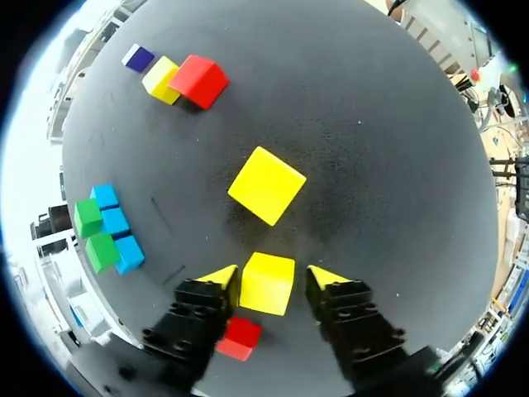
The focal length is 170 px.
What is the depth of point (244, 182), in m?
0.087
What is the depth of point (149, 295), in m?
0.156
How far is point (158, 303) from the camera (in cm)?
15.4
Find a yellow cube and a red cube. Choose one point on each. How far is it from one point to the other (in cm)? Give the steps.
Yellow cube: at (267, 184), depth ≈ 8.5 cm
Red cube: at (199, 78), depth ≈ 8.6 cm
Gap across the image ≈ 8.5 cm
Depth gap = 8.6 − 8.5 = 0.1 cm
Distance = √(gap across the image² + depth gap²) = √(8.5² + 0.1²) = 8.5 cm
